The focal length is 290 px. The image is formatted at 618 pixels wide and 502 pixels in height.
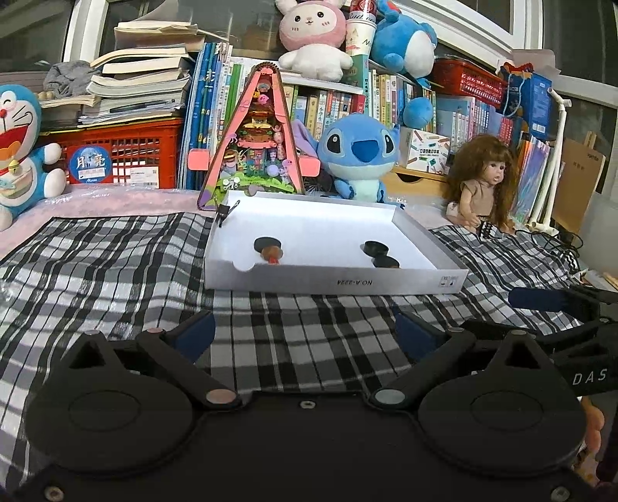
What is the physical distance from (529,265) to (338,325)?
44.6cm

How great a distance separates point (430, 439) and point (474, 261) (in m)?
0.41

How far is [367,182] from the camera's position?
1.666 ft

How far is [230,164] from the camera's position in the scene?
0.45 m

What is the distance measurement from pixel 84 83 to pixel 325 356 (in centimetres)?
61.9

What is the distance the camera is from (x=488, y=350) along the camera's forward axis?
0.248 ft

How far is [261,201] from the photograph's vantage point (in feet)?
1.51

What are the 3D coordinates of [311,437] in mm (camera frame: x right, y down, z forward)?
(1, 38, 48)

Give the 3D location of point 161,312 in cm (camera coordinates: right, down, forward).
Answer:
(-12.3, 5.9, 21.7)

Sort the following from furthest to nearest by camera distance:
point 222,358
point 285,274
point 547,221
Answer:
point 547,221 > point 285,274 > point 222,358

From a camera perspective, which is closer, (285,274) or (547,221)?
(285,274)

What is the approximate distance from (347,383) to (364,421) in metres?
0.16

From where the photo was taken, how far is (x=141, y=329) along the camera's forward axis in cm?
20.1

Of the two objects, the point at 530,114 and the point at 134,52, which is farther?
the point at 530,114

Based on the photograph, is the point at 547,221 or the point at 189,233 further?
the point at 547,221

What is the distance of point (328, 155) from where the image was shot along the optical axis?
19.26 inches

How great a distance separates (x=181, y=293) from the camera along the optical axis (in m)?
0.24

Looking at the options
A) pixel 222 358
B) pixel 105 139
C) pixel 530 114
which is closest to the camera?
pixel 222 358

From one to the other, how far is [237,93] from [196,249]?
33.8cm

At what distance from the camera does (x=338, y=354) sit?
0.22m

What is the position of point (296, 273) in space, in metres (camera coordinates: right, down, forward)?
(-0.010, 0.029, 0.271)

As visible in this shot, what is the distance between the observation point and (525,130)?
63.7 cm

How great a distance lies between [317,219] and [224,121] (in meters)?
0.26
